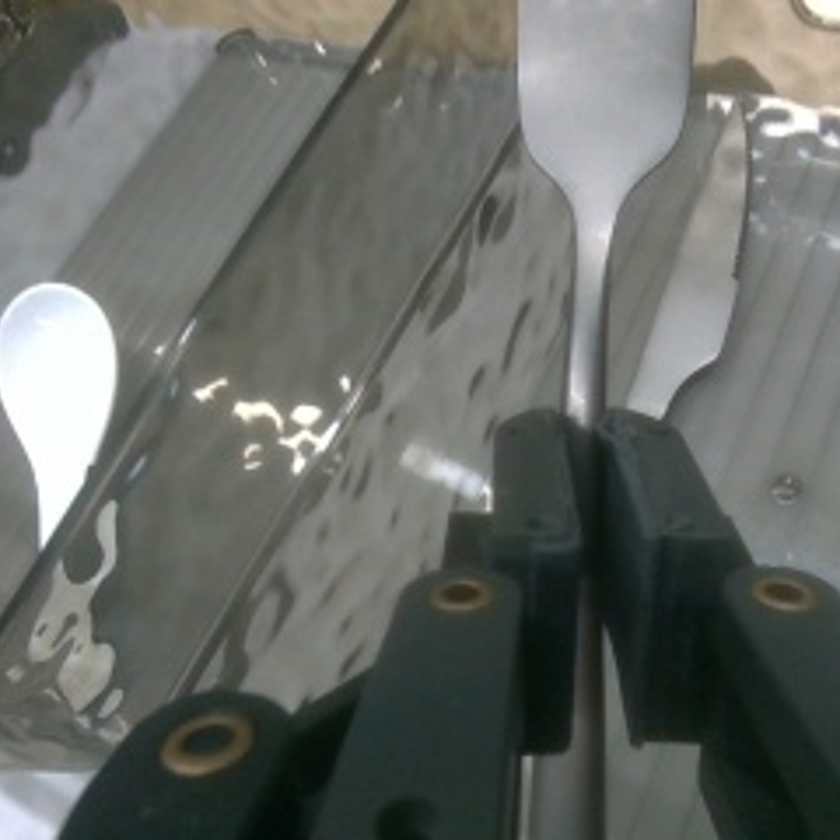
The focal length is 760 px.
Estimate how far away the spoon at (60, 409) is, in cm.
24.6
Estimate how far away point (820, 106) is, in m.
0.243
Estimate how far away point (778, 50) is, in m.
0.237
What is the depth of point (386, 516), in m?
0.215
